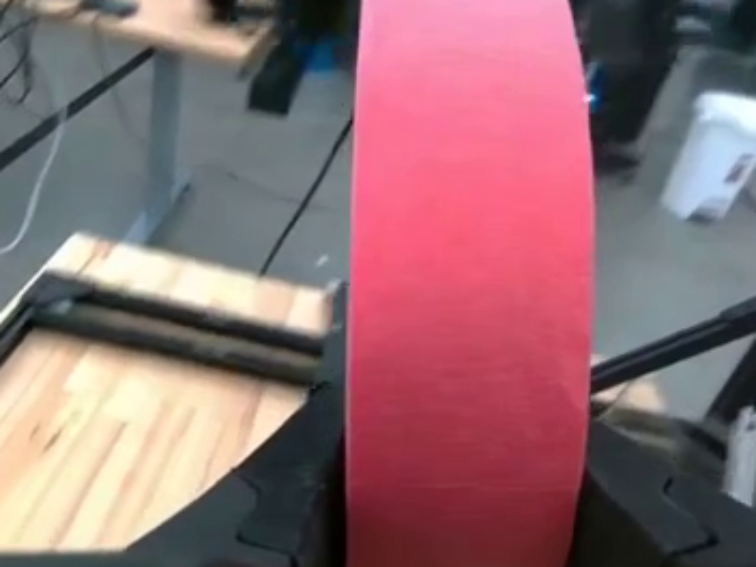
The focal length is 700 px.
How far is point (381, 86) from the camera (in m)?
0.079
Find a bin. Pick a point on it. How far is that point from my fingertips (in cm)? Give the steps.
Where the fingertips would meet: at (437, 422), depth ≈ 11.0 cm
Bin: at (737, 121), depth ≈ 342.9 cm
Ahead = object depth − fingertip depth = 342.9 − 11.0 = 331.9 cm
Right of the fingertips ≈ 179.9 cm
Down from the fingertips ≈ -90.9 cm
Straight-line distance = √(ahead² + right² + down²) = √(331.9² + 179.9² + (-90.9)²) = 388.3 cm
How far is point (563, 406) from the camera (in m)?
0.075
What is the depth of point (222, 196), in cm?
276.4
